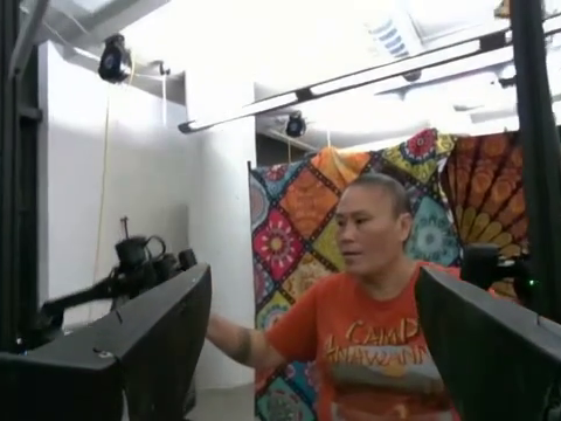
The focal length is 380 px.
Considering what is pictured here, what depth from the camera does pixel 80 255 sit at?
3.24 m

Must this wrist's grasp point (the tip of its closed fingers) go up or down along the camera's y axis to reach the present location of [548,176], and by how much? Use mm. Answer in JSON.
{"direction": "up", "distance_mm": 69}

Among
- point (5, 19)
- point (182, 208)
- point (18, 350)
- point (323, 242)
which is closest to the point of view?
point (18, 350)

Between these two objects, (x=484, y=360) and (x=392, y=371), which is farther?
(x=392, y=371)

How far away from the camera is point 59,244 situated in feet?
10.29

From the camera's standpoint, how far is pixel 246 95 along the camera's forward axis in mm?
3662

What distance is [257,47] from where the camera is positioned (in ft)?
11.47

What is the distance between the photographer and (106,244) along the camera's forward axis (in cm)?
342.2

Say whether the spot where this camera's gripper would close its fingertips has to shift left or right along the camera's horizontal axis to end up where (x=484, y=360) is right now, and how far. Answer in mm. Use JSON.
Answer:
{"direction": "right", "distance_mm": 31}

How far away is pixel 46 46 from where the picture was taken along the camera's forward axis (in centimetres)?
322.4

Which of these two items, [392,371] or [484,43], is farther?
[484,43]

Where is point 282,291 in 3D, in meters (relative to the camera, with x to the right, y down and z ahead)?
(0.010, 0.459, 2.139)

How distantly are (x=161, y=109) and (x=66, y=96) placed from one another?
86.2cm

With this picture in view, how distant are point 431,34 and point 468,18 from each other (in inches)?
11.85

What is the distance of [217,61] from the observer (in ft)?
12.23

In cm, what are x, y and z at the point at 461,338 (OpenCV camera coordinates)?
(4.1, 2.9, 8.6)

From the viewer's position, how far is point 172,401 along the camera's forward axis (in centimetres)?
8.1

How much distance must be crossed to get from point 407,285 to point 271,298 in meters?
1.39

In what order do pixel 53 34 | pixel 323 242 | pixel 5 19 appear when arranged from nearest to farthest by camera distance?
1. pixel 5 19
2. pixel 323 242
3. pixel 53 34

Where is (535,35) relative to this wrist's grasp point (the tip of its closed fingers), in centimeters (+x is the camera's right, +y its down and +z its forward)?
(36.6, -27.8, 44.4)

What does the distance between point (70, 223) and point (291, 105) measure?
2.11 m

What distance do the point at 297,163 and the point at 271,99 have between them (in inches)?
36.77

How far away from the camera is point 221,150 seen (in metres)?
3.57

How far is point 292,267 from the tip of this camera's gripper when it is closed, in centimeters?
202.7

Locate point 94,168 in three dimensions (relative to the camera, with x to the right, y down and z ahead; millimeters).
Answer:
(-1663, -370, 3380)

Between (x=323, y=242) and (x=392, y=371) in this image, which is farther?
(x=323, y=242)

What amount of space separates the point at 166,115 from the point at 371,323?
350.6 cm
